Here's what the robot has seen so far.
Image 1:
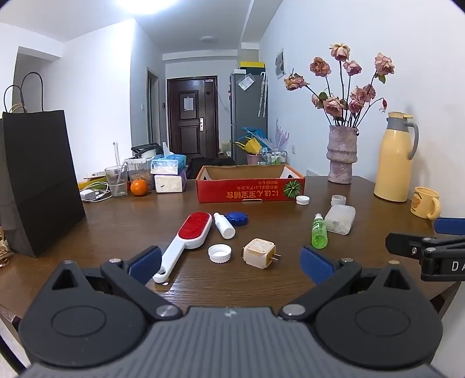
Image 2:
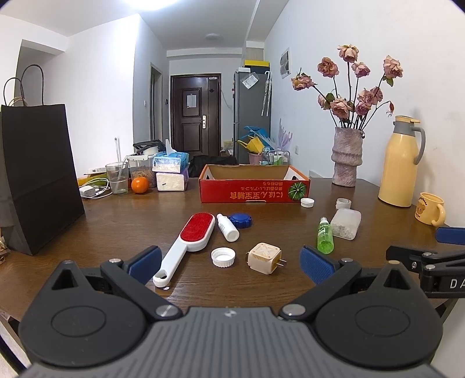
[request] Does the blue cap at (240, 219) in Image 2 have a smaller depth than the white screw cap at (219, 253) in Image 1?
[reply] Nope.
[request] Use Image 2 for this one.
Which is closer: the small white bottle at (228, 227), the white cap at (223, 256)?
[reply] The white cap.
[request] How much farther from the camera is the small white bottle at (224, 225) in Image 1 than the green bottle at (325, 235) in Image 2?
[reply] 2.3 inches.
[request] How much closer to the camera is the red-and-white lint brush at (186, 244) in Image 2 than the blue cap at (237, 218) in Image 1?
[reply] 4.7 inches.
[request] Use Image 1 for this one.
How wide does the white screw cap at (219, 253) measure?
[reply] 1.6 inches.
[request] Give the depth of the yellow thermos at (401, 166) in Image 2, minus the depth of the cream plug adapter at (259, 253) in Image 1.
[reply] 8.7 inches.
